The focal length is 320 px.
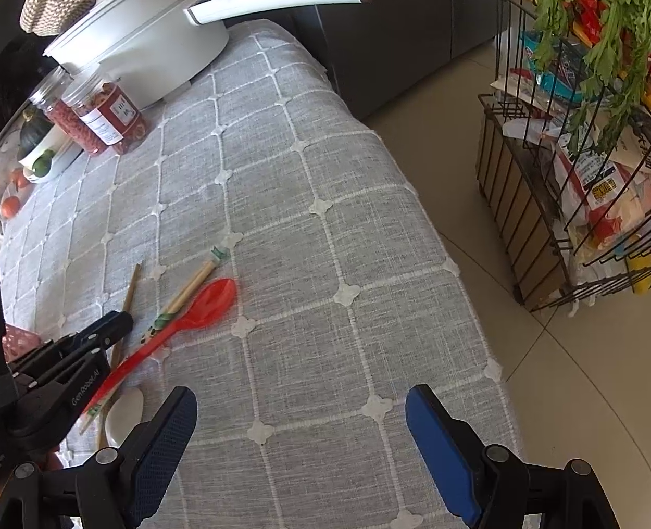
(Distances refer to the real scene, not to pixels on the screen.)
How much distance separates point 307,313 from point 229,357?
59mm

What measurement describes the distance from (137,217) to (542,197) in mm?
435

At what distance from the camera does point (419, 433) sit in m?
0.092

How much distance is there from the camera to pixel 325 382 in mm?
175

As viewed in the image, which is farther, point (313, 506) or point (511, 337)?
point (511, 337)

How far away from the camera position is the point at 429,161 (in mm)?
598

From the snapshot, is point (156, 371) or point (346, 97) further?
point (346, 97)

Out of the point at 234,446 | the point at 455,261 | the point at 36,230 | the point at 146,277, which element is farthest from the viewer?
the point at 455,261

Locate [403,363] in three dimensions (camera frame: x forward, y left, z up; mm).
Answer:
(170, -44, -55)

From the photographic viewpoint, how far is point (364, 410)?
0.163m

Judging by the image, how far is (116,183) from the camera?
30.8 cm

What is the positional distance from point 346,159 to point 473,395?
0.618ft

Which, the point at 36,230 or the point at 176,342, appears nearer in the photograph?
the point at 176,342

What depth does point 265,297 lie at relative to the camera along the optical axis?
209mm

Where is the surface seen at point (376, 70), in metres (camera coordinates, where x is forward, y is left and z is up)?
(0.546, -0.105, 0.387)

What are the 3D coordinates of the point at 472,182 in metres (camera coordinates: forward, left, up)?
(0.563, -0.284, 0.164)

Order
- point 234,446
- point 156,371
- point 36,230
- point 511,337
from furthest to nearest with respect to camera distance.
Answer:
1. point 511,337
2. point 36,230
3. point 156,371
4. point 234,446

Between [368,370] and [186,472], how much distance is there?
141mm

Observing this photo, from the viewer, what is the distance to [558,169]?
259mm

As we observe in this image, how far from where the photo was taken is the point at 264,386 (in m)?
0.183

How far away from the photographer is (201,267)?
9.08 inches

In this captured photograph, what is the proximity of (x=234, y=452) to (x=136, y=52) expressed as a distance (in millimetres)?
417

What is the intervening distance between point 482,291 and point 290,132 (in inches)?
15.51
